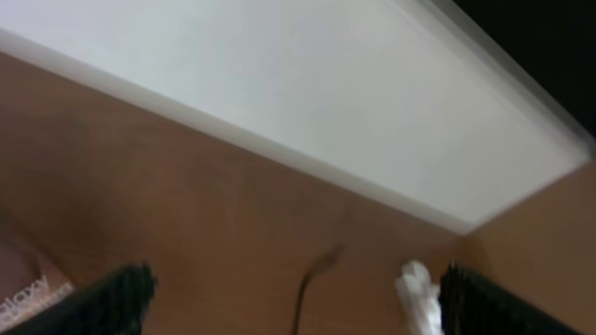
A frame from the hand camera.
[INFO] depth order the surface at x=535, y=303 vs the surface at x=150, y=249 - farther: the surface at x=535, y=303
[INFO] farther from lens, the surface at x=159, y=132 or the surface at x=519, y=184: the surface at x=519, y=184
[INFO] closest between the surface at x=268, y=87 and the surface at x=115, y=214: the surface at x=115, y=214
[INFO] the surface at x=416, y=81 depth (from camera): 61.6 centimetres
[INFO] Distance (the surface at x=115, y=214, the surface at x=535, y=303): 97.6 centimetres
